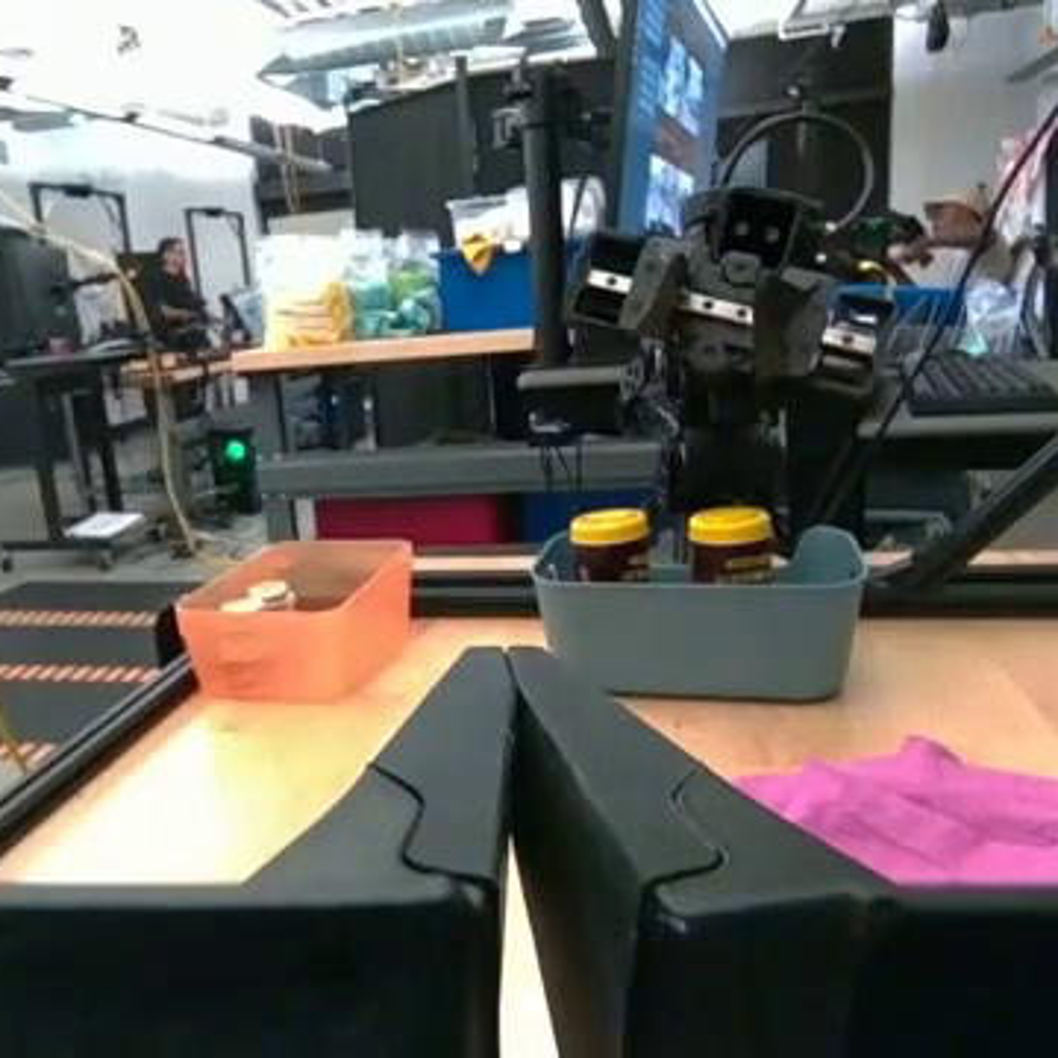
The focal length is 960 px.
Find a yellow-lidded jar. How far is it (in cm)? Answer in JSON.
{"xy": [609, 533], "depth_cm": 60.1}
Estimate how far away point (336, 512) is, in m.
2.650
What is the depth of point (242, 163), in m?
5.784
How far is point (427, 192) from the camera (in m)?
2.755
